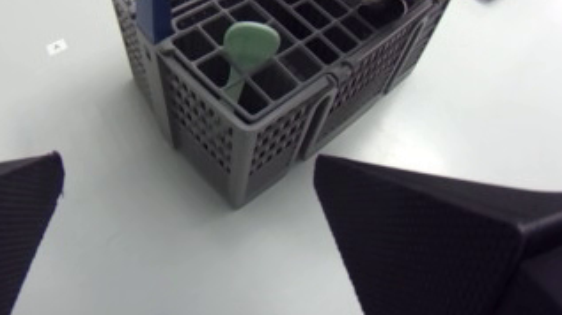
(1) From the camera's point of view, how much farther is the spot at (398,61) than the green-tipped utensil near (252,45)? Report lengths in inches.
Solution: 4.3 inches.
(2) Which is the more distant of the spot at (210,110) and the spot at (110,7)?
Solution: The spot at (110,7).
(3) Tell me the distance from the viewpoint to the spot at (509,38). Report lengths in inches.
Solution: 15.7 inches.
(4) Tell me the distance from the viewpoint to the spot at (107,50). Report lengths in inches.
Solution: 12.5 inches.
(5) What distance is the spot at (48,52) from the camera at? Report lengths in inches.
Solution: 12.1 inches.
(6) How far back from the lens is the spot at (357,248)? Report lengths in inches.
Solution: 4.1 inches.
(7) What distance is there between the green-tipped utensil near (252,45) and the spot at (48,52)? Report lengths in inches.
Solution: 9.6 inches.
